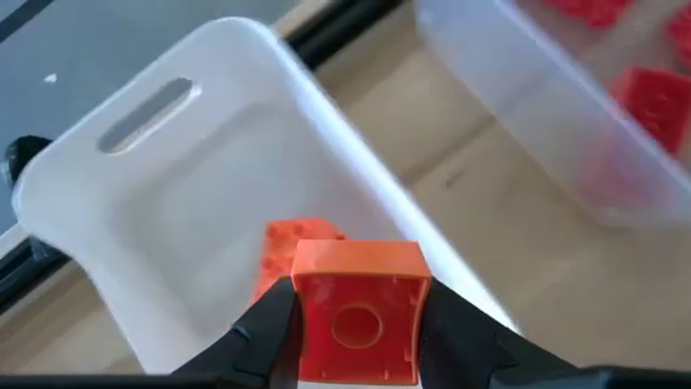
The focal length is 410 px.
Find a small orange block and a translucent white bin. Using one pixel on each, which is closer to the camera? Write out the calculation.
Small orange block: pixel (362, 279), depth: about 8.7 cm
Translucent white bin: pixel (539, 64), depth: about 16.3 cm
Depths: 8.7 < 16.3
Closer to the camera: small orange block
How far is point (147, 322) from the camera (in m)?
0.211
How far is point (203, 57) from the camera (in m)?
0.190
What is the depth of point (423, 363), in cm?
9.0
